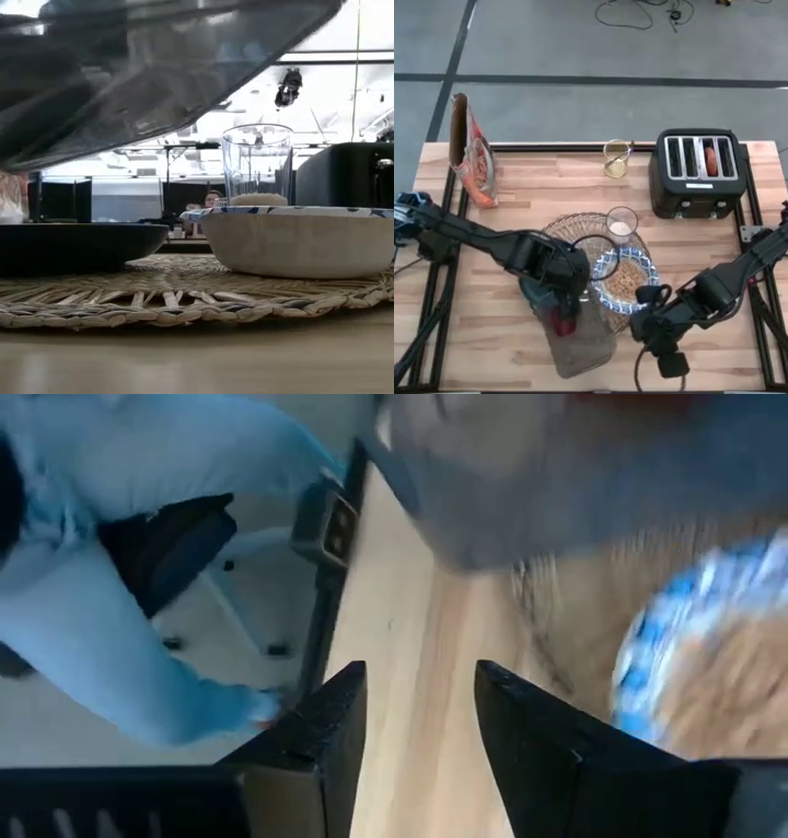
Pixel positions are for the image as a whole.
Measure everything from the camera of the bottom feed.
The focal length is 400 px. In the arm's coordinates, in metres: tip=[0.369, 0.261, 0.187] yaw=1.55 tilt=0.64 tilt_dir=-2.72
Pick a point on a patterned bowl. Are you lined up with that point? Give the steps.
Patterned bowl: at (713, 661)
Spot straight below the gripper: (488, 698)
Error right in the image: about 0.132 m
Error up in the image: about 0.021 m
Image right, in the arm's axes = (cos(yaw), sin(yaw)) = (cos(1.55), sin(1.55)) = (0.021, 1.000)
Image up, in the arm's axes = (-sin(yaw), cos(yaw)) = (-1.000, 0.021)
Move = error right * image right + error up * image up = 0.132 * (0.021, 1.000) + 0.021 * (-1.000, 0.021) = (-0.018, 0.132) m
New position = tip + move = (0.369, 0.261) + (-0.018, 0.132) = (0.351, 0.393) m
Distance to move = sqrt((-0.018)^2 + 0.132^2) = 0.133 m
Lined up (within 0.02 m)? 0.133 >= 0.02, so no
